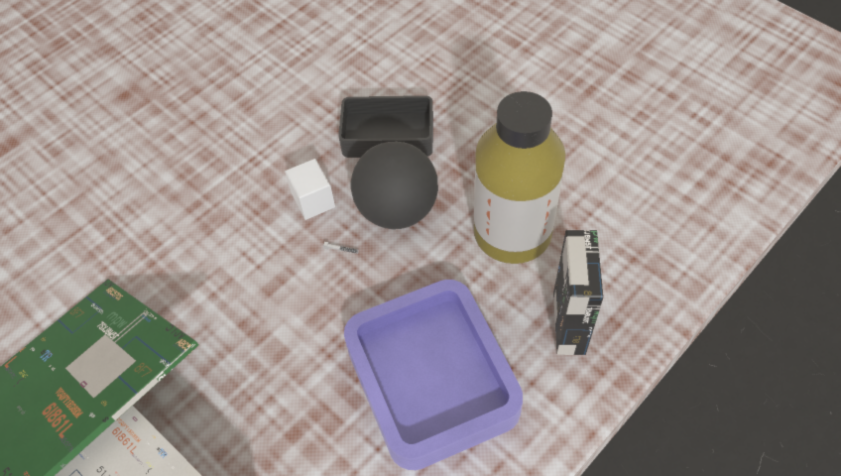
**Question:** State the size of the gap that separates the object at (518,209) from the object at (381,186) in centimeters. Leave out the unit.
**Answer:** 2.5

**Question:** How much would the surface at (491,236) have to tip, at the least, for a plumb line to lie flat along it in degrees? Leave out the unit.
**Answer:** 0

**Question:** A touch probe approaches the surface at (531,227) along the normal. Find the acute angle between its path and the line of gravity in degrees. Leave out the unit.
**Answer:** 90

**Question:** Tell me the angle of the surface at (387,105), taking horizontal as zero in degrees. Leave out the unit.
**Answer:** 90

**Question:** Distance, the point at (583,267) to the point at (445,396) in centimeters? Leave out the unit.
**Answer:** 11.0

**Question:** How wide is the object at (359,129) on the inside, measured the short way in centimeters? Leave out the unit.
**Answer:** 3.7

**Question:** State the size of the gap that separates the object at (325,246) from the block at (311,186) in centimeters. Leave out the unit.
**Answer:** 2.4

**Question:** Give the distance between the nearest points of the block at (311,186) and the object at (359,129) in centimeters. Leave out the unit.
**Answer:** 2.6

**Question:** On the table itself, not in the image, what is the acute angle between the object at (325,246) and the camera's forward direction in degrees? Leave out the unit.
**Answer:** 73

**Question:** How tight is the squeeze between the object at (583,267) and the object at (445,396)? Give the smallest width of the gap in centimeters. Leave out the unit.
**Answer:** 3.4

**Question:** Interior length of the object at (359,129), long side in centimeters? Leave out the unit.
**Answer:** 6.1

